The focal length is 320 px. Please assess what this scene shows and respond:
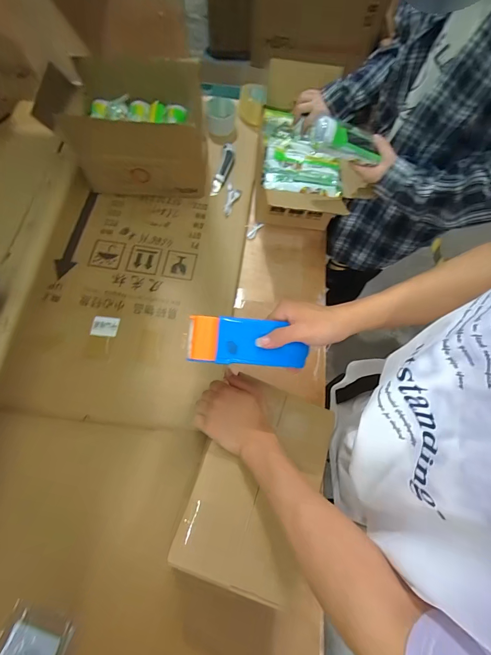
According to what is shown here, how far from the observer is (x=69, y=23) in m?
0.79

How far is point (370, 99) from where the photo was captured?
71.5cm

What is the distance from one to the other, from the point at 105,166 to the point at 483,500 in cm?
82.0

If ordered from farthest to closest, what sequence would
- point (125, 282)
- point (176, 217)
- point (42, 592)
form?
point (176, 217)
point (125, 282)
point (42, 592)

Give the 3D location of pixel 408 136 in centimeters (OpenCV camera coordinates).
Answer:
(33.2, -39.0, 65.4)

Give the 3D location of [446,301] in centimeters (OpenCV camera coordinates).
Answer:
(23.8, -3.1, 37.8)

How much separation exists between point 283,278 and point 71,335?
0.47m

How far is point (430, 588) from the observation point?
235 mm

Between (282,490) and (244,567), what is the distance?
0.512ft

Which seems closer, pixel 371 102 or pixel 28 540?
pixel 28 540

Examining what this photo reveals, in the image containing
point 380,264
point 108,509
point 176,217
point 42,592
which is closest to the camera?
point 42,592

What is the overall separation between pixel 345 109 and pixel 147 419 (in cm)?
79.3

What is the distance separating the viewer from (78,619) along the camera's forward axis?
0.49 m

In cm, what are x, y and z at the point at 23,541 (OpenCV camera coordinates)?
(-37.2, 35.9, 53.6)

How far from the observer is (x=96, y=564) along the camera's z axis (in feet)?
1.77

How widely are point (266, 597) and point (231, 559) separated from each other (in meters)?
0.06

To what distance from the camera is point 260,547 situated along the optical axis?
17.63 inches

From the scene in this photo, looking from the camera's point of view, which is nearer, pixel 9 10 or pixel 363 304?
pixel 363 304

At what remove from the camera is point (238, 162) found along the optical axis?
0.94 metres

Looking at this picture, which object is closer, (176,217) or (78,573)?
(78,573)

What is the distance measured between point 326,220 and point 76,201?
0.57 meters

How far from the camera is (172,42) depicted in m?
0.84

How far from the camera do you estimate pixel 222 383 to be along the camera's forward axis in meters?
0.50
